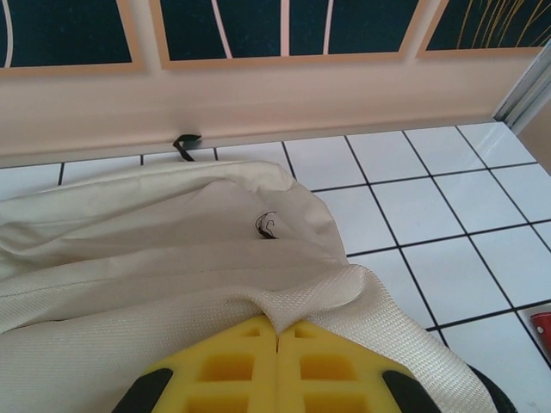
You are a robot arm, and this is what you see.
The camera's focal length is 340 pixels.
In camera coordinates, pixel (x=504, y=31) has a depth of 48.2cm.
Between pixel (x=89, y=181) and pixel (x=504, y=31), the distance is 59.9cm.
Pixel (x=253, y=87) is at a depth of 46.4cm.
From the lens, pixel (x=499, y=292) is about 39.4cm away.
